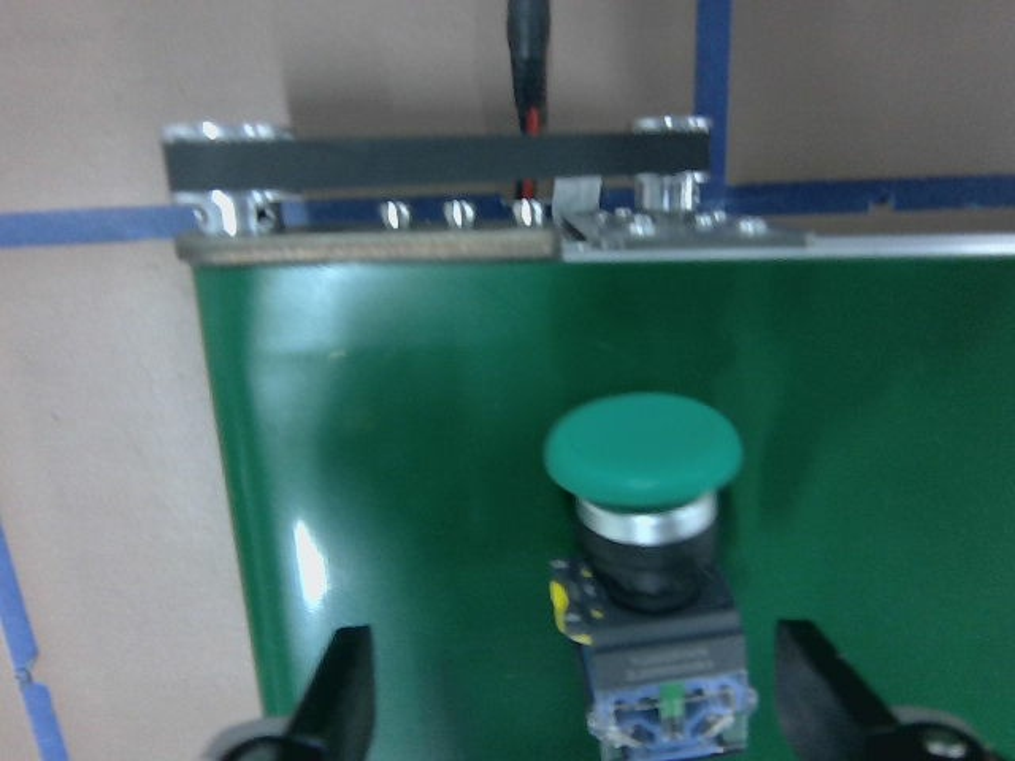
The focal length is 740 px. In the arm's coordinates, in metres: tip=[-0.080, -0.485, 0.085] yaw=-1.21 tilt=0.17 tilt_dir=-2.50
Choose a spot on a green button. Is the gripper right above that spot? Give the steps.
Green button: pixel (631, 452)
Going straight down, the gripper lands at: (567, 641)
Offset right in the image: about 0.015 m
Offset up in the image: about 0.042 m
Image right, in the arm's axes = (cos(yaw), sin(yaw)) = (cos(-1.21), sin(-1.21)) = (0.353, -0.936)
Image up, in the arm's axes = (-sin(yaw), cos(yaw)) = (0.936, 0.353)
Move = offset right * image right + offset up * image up = 0.015 * (0.353, -0.936) + 0.042 * (0.936, 0.353) = (0.045, 0.001) m
Target = tip + move = (-0.080, -0.485) + (0.045, 0.001) = (-0.035, -0.484) m
Length of the move = sqrt(0.045^2 + 0.001^2) = 0.045 m
Lined up (within 0.02 m)? 0.045 >= 0.02, so no
